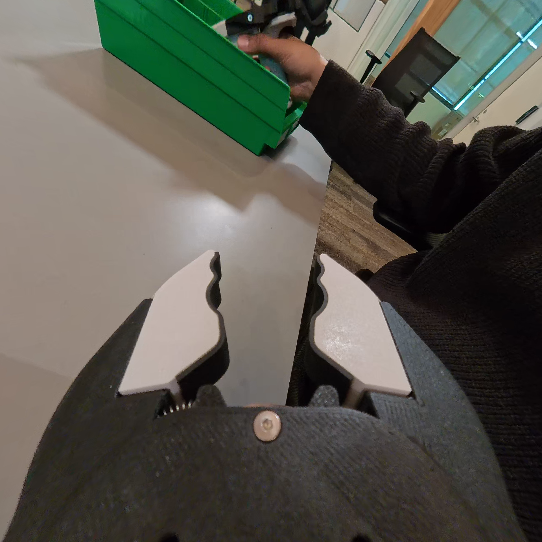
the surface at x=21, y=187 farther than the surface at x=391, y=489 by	13.4 cm
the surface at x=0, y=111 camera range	20.1 cm
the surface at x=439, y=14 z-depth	183.1 cm
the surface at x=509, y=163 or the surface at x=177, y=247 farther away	the surface at x=509, y=163
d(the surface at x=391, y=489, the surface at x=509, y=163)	37.9 cm
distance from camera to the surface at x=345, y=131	32.4 cm
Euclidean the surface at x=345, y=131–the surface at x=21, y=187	35.9 cm
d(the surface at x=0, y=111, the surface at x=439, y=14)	298.5 cm
